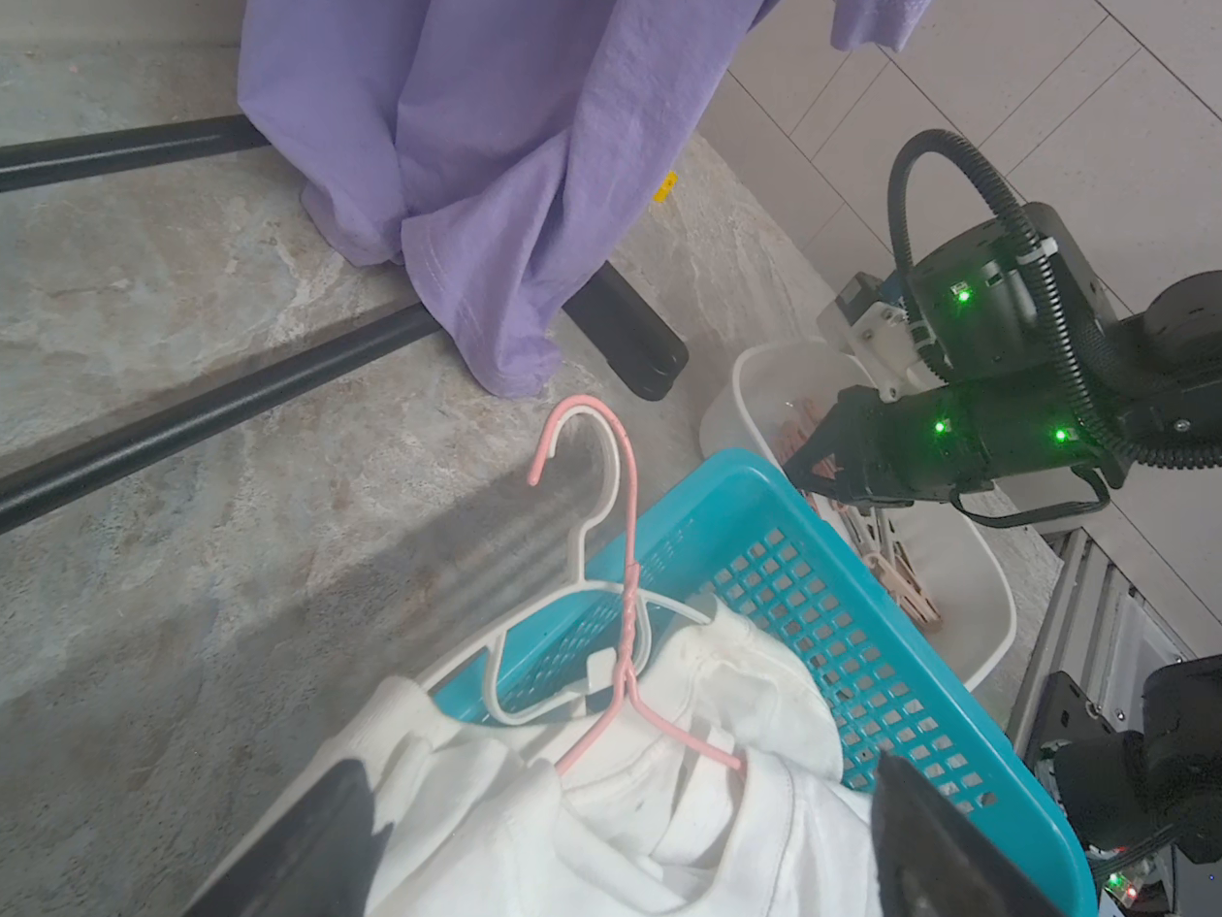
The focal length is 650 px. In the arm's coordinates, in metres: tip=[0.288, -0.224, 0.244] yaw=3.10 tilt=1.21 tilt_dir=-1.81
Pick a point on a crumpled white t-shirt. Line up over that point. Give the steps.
Crumpled white t-shirt: pixel (486, 844)
Where the gripper would land: (441, 867)
Offset right in the image ~ 0.012 m
Offset up in the image ~ 0.005 m
Image right, in the arm's axes = (cos(yaw), sin(yaw)) = (cos(3.10), sin(3.10)) = (-0.999, 0.042)
Image up, in the arm's axes = (-sin(yaw), cos(yaw)) = (-0.042, -0.999)
Move = offset right * image right + offset up * image up = 0.012 * (-0.999, 0.042) + 0.005 * (-0.042, -0.999) = (-0.012, -0.004) m
Goal = tip + move = (0.288, -0.224) + (-0.012, -0.004) = (0.276, -0.228) m
Length of the move = sqrt((-0.012)**2 + (-0.004)**2) = 0.013 m
Lined up before the move (within 0.02 m)? 0.013 < 0.02, so yes
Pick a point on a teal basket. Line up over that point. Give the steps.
Teal basket: pixel (789, 605)
Where the gripper would land: (441, 867)
Offset right in the image ~ 0.184 m
Offset up in the image ~ 0.126 m
Image right, in the arm's axes = (cos(yaw), sin(yaw)) = (cos(3.10), sin(3.10)) = (-0.999, 0.042)
Image up, in the arm's axes = (-sin(yaw), cos(yaw)) = (-0.042, -0.999)
Move = offset right * image right + offset up * image up = 0.184 * (-0.999, 0.042) + 0.126 * (-0.042, -0.999) = (-0.189, -0.118) m
Goal = tip + move = (0.288, -0.224) + (-0.189, -0.118) = (0.099, -0.342) m
Length of the move = sqrt((-0.189)**2 + (-0.118)**2) = 0.223 m
Lined up before the move (within 0.02 m)? 0.223 >= 0.02, so no
